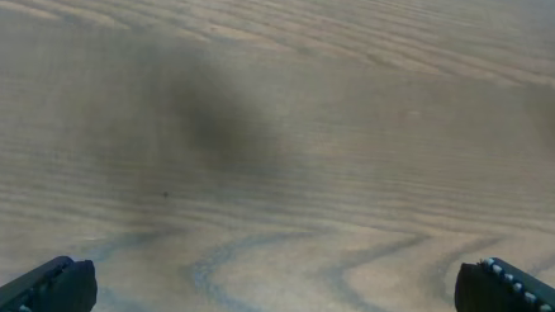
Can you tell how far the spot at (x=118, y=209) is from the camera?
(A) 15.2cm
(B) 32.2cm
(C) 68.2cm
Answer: (B)
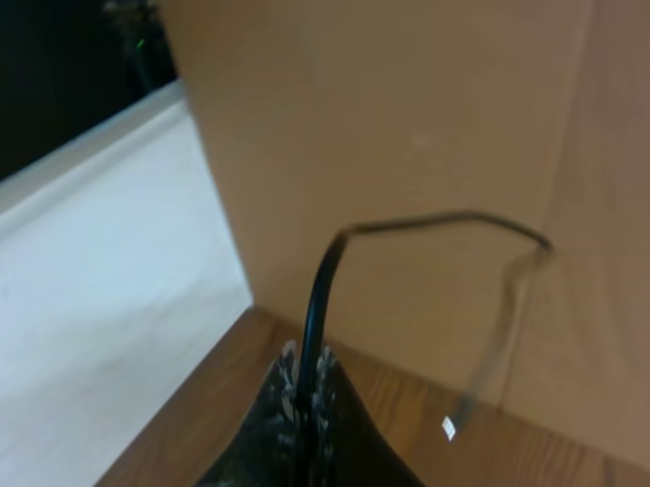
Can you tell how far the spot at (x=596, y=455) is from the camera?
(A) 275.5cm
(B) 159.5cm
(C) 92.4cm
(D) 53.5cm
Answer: (D)
